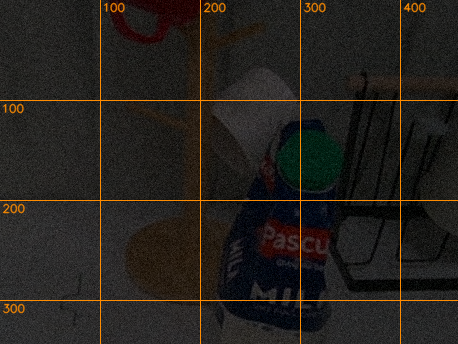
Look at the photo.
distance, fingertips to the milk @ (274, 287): 20.3 centimetres.
